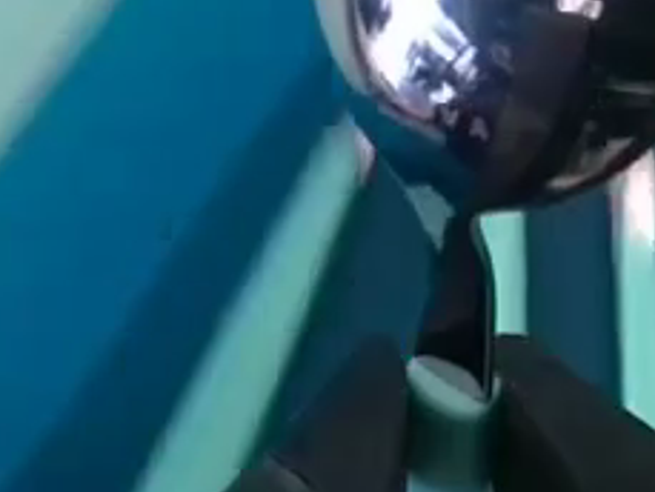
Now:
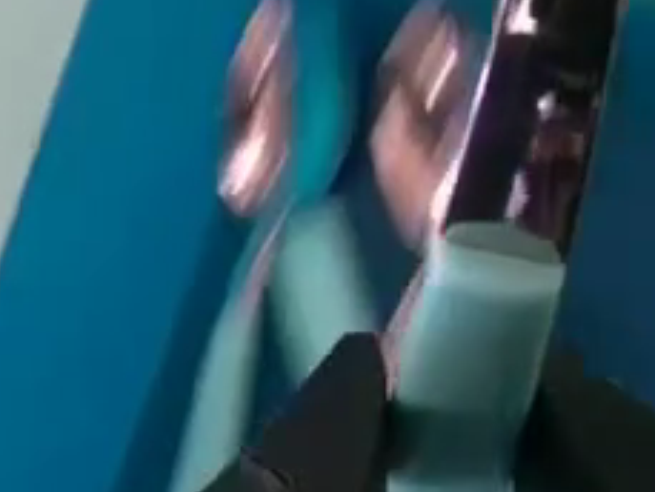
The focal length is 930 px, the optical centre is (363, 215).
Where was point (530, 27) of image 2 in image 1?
moved
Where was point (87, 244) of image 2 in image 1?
[214, 14]
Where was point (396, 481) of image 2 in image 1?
on the gripper
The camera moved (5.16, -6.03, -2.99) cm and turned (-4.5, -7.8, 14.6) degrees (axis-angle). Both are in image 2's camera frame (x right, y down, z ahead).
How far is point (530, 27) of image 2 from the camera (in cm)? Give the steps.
Match in image 1: it moved, so can't triangulate
Estimated depth ≈ 10.0 cm
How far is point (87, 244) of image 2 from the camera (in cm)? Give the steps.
Match in image 1: (214, 14)
Lens distortion: small
With the camera's turn undone = (214, 14) rotated by (4.5, 7.8, -14.6) degrees = (284, -31)
Parallax in y = -31 − 244 = -275 px
Pixels from centre = -31 − 215 = -246 px
Depth = (focal length × move down − pixels from centre × move ahead) / parallax = (930 × (-6.03) − (-246) × (-2.99)) / (-275) = (-5607.9 − 735.54) / (-275) = -6343.44 / (-275) = 23.1 cm
